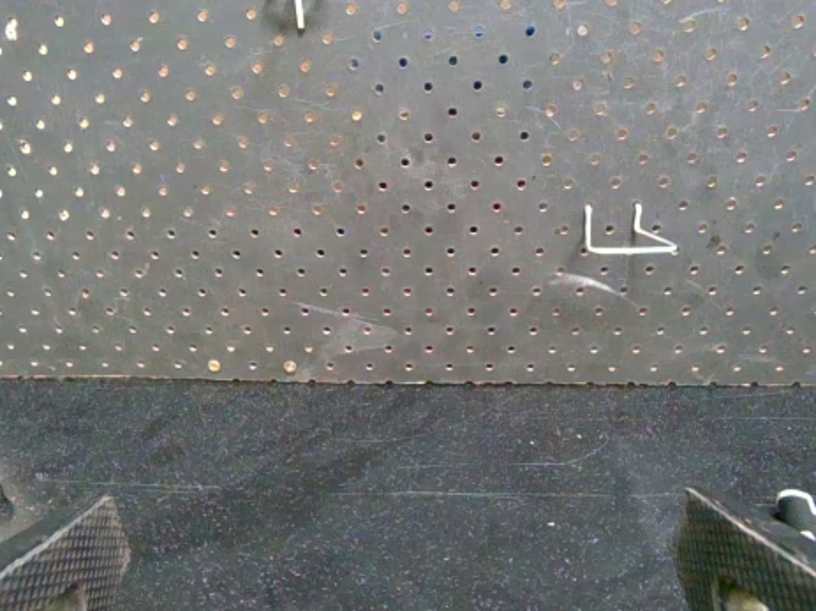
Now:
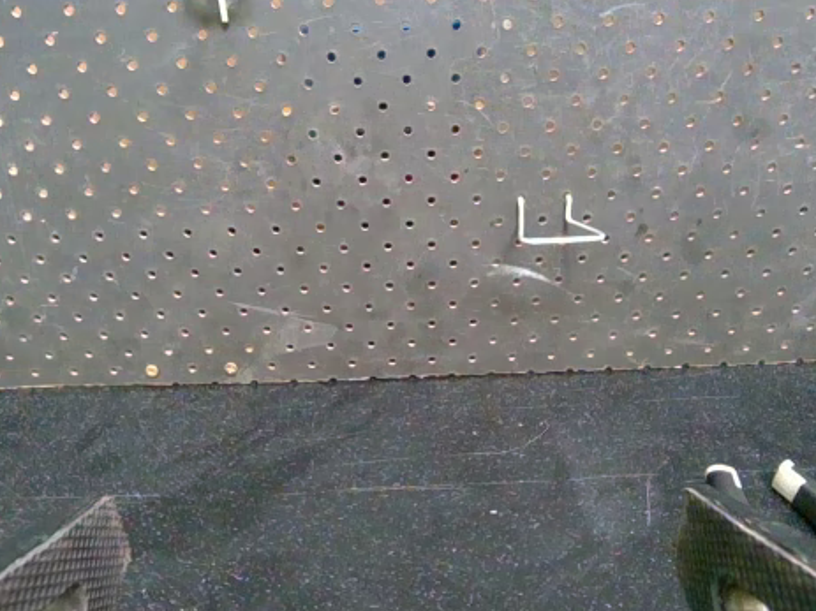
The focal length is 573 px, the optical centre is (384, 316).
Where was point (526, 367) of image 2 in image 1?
[585, 378]
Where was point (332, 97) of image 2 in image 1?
[402, 103]
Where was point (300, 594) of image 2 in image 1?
[356, 594]
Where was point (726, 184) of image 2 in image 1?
[808, 196]
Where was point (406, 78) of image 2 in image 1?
[477, 84]
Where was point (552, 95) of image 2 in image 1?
[626, 103]
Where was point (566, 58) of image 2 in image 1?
[642, 65]
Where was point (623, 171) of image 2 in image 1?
[696, 181]
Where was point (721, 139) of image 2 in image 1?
[805, 150]
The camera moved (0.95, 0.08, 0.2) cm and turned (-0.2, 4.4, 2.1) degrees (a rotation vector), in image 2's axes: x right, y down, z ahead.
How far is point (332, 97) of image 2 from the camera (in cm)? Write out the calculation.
Match in image 1: (402, 103)
Lens distortion: small
Without the rotation = (402, 103) rotated by (0.2, -4.4, -2.1) degrees = (350, 101)
Shift in x = 350 - 332 = 18 px
Pixels from centre = 350 - 384 = -34 px
Depth = (focal length * move right - pixels from centre * move ahead) / shift = (573 * 0.95 - (-34) * 0.2) / 18 = (544.35 - (-6.8)) / 18 = 551.15 / 18 = 30.6 cm
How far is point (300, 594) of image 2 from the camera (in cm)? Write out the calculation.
Match in image 1: (356, 594)
Lens distortion: small
Without the rotation = (356, 594) rotated by (0.2, -4.4, -2.1) degrees = (322, 595)
Shift in x = 322 - 300 = 22 px
Pixels from centre = 322 - 384 = -62 px
Depth = (focal length * move right - pixels from centre * move ahead) / shift = (573 * 0.95 - (-62) * 0.2) / 22 = (544.35 - (-12.4)) / 22 = 556.75 / 22 = 25.3 cm
